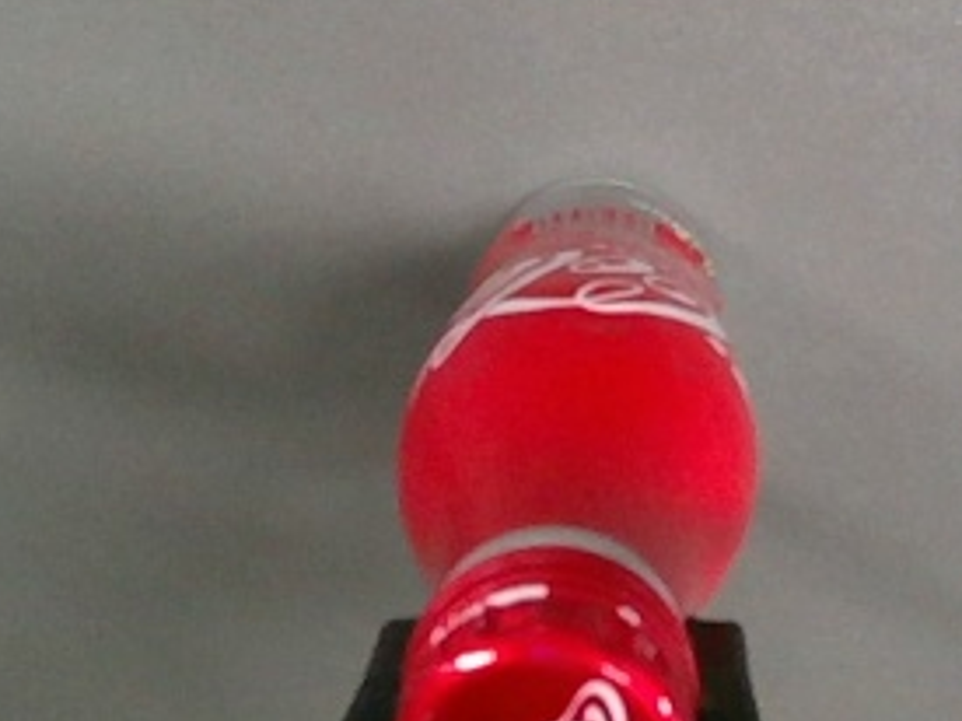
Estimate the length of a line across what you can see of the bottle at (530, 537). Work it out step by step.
True size ≈ 4.1 cm
Opposite edges: (412, 535), (740, 543)
Apparent size = sqrt((740 - 412)^2 + (543 - 535)^2) = 328 px
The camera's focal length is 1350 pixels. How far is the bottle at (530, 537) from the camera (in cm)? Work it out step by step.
Distance = focal length * true size / apparent size = 1350 * 4.1 / 328 = 16.9 cm
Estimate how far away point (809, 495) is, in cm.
29.8
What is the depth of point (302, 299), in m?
0.286
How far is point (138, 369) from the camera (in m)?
0.287
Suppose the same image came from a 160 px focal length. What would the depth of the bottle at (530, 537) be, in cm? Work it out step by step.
Distance = focal length * true size / apparent size = 160 * 4.1 / 328 = 2.0 cm
